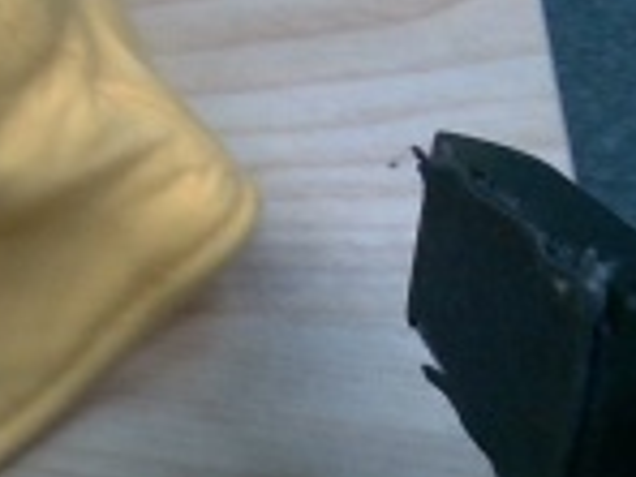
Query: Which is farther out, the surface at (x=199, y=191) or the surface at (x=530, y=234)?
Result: the surface at (x=199, y=191)
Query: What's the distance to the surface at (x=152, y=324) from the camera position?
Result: around 13.2cm
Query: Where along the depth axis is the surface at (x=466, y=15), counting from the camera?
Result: around 18.8cm
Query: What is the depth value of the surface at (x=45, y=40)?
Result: around 10.7cm
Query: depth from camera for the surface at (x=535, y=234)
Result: around 8.4cm
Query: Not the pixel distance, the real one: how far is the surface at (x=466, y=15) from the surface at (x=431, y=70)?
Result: around 1.7cm
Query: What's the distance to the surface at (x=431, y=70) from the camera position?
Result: around 17.9cm
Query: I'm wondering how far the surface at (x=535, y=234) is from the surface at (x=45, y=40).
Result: around 5.9cm
